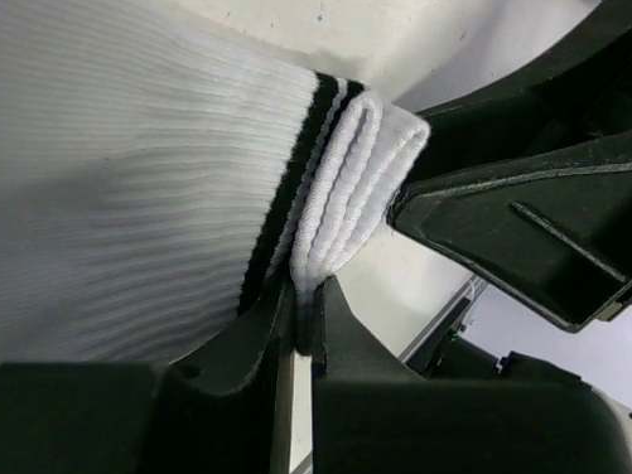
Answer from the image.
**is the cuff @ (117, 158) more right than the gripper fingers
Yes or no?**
no

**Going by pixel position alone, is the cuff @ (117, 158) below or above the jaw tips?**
above

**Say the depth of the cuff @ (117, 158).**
3.3 inches

